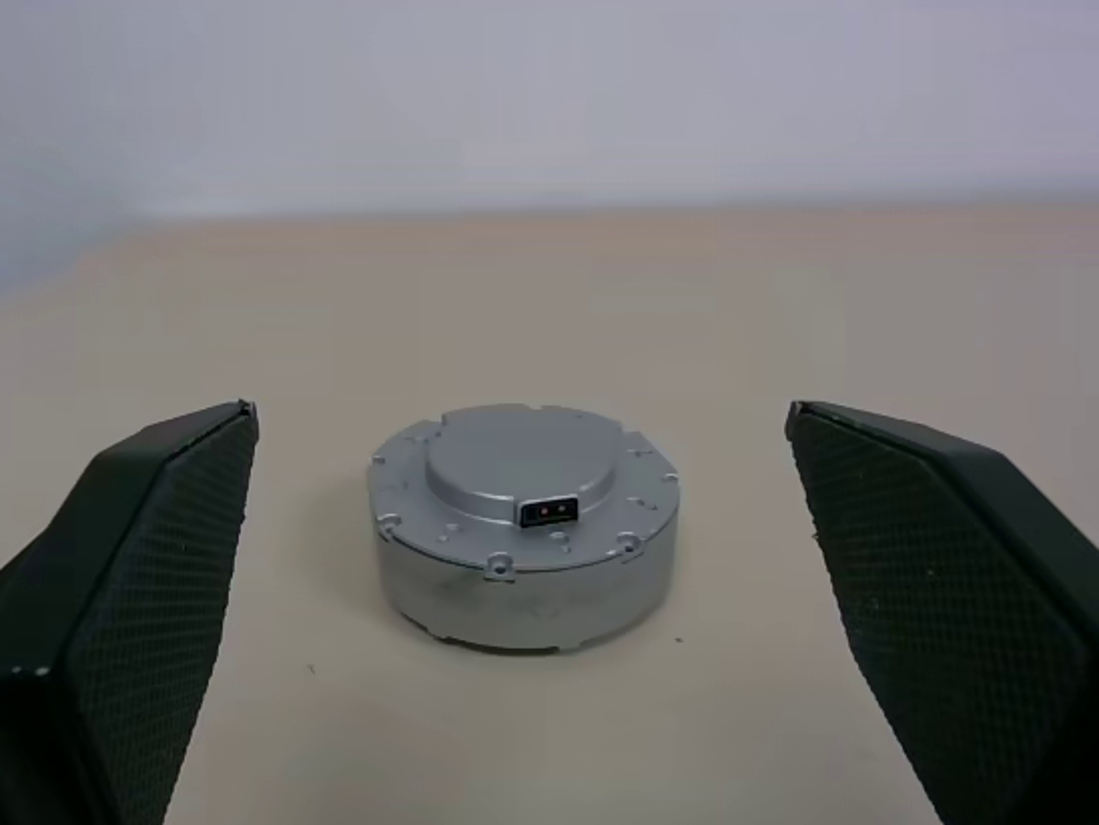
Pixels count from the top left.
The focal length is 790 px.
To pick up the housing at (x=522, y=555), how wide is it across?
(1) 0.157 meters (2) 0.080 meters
(2) 0.080 meters
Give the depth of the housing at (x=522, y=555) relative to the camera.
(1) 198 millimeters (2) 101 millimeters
(1) 198 millimeters
